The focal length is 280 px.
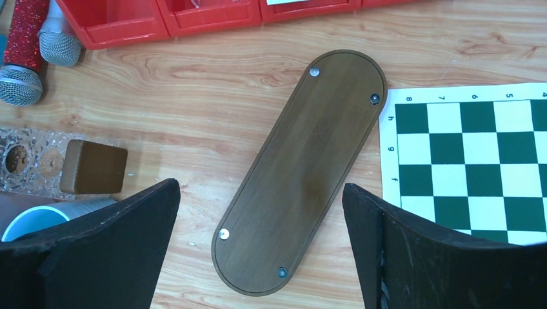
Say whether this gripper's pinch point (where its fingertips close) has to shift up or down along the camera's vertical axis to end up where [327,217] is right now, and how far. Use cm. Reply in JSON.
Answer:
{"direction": "down", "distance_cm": 5.9}

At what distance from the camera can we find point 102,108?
388 millimetres

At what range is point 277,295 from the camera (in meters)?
0.33

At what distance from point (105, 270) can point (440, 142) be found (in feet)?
1.15

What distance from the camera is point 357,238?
12.2cm

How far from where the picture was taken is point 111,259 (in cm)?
8.7

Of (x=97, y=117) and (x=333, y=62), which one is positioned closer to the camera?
(x=333, y=62)

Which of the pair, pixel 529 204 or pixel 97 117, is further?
pixel 97 117

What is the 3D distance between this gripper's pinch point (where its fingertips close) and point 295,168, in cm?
17.0

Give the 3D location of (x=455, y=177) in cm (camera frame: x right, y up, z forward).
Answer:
(21.3, -2.8, 31.6)

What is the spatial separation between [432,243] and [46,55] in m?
0.47

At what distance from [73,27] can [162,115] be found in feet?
0.50

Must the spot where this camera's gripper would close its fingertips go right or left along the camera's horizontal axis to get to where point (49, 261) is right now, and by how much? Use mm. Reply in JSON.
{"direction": "left", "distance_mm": 45}

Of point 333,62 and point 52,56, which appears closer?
point 333,62

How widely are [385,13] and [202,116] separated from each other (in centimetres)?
27.2

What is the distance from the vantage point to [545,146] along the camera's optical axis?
30.8 centimetres

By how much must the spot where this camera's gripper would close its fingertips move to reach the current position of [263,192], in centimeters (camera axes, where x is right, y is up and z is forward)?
(-0.2, -2.7, 16.8)

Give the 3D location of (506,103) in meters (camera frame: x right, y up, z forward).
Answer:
(0.275, 0.057, 0.319)

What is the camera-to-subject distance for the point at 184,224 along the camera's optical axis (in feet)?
1.15

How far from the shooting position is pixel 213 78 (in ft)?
1.22

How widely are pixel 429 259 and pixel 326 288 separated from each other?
0.29 metres

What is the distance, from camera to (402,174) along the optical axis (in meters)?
0.33

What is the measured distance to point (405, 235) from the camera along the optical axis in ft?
0.26

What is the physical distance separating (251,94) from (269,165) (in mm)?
103

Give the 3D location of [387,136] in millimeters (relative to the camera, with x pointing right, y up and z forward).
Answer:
(141, 20, 332)
